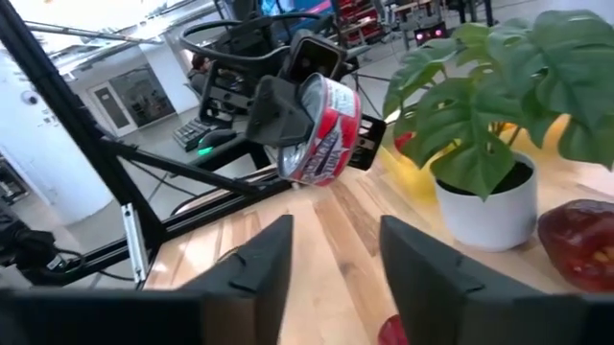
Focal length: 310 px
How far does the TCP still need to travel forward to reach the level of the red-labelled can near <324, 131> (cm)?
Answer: Still 11.2 cm.
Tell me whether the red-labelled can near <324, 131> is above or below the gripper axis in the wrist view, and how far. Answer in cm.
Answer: The red-labelled can near <324, 131> is 0.8 cm up.
